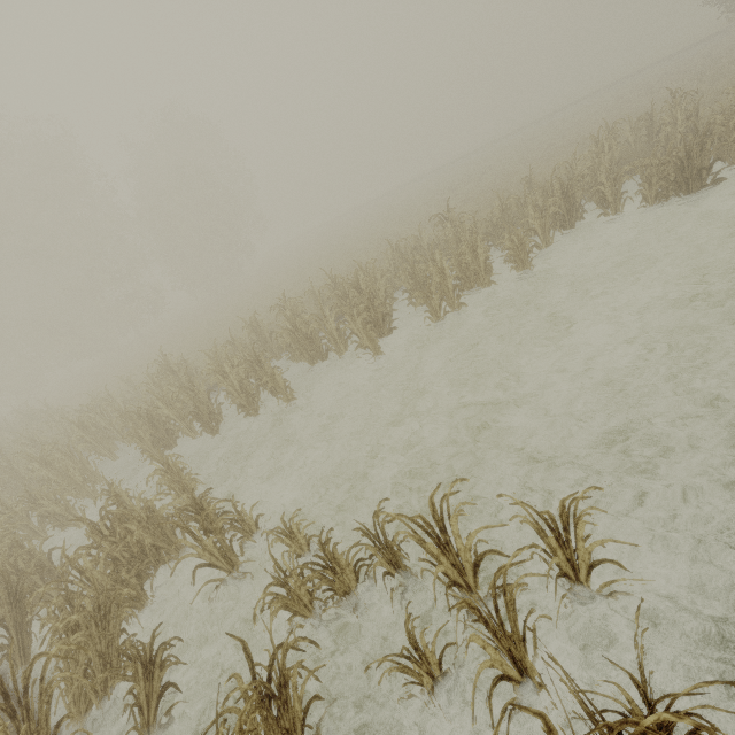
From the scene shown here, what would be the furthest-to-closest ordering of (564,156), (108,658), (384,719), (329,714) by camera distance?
1. (564,156)
2. (108,658)
3. (329,714)
4. (384,719)

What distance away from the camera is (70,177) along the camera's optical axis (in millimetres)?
28094

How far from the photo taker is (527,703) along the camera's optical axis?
9.91ft

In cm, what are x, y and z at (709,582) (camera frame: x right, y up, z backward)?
(314, -198, -337)

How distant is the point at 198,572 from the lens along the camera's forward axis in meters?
6.40

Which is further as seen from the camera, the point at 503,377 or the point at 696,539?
the point at 503,377

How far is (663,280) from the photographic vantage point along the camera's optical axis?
752cm

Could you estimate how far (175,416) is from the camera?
994 centimetres

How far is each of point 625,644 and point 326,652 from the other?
10.3ft

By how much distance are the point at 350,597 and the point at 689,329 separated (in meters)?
6.70

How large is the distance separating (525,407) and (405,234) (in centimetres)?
1507

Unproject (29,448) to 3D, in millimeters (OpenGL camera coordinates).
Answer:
(-11209, -2683, -12180)

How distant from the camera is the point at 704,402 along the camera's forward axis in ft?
16.0

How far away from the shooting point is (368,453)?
7.16 meters

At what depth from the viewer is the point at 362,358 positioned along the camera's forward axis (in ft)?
34.2

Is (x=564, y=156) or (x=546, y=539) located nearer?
(x=546, y=539)

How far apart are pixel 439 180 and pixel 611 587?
114 ft

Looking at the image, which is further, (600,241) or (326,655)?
(600,241)

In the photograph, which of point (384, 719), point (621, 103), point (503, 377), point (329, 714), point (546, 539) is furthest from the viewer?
point (621, 103)

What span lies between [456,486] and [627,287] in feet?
19.6
